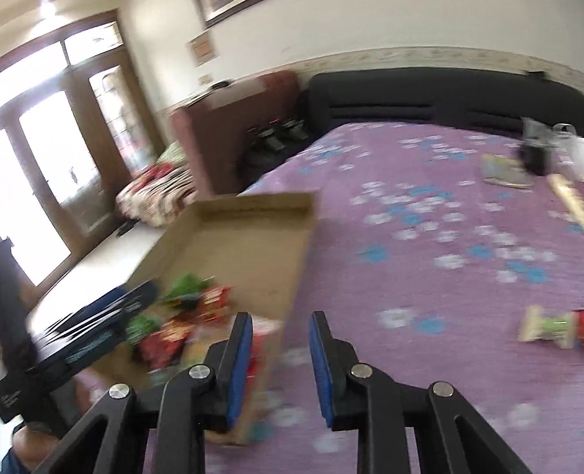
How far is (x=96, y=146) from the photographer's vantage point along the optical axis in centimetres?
227.0

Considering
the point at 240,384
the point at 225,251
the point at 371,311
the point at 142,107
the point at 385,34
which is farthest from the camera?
the point at 142,107

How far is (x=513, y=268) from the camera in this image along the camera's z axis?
8.56 inches

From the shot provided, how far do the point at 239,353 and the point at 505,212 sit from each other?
376 millimetres

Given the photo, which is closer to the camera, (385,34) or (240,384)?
(240,384)

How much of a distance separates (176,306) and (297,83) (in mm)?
1860

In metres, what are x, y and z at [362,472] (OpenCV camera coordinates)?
(0.016, 0.051, 0.041)

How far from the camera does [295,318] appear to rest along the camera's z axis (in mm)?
248

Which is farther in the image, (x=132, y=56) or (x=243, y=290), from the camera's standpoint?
(x=132, y=56)

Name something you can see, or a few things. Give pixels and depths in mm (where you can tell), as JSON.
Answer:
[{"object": "box", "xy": [247, 251], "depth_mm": 338}, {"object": "loose snack", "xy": [567, 330]}]

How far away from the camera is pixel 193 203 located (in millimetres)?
409

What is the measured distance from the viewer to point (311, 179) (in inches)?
18.38

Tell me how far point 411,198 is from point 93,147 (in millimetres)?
3134

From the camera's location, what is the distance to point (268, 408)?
7.07 inches

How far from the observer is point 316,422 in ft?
0.537

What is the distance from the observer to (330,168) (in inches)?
19.36

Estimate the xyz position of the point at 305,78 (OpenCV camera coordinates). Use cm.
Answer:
(11.0, -116.2, 172.5)

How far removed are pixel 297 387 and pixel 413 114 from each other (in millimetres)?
1464
